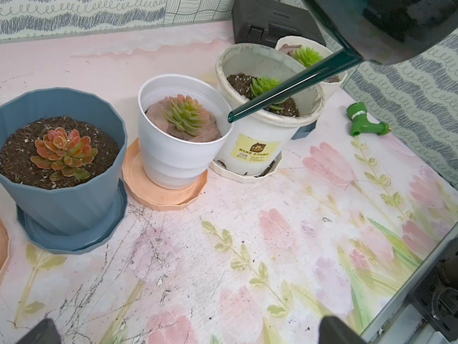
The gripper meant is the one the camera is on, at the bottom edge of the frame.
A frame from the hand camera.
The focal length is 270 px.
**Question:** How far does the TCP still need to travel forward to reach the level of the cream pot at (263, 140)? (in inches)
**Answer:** 12.3 inches

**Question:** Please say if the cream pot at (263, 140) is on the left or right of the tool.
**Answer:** Right

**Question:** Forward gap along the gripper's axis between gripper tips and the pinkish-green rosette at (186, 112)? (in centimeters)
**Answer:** 28.6 centimeters

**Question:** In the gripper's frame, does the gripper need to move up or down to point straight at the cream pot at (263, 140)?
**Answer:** Down

